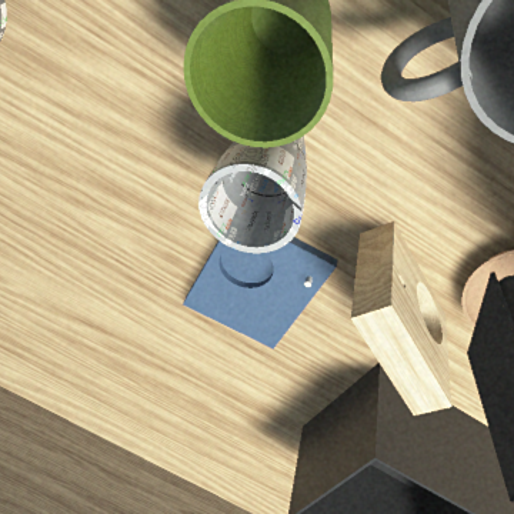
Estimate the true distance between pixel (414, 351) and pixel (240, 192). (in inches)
5 in
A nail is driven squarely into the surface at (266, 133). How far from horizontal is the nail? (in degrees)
7°
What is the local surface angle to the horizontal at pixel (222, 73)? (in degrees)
84°
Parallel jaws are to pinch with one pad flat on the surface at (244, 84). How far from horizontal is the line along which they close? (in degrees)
6°
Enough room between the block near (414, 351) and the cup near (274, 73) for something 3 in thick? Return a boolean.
true
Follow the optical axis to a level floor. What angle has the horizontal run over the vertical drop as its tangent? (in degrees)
38°
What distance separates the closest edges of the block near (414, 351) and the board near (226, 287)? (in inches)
1 in
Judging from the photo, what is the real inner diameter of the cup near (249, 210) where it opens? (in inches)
2 in
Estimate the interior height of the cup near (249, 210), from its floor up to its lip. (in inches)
3 in
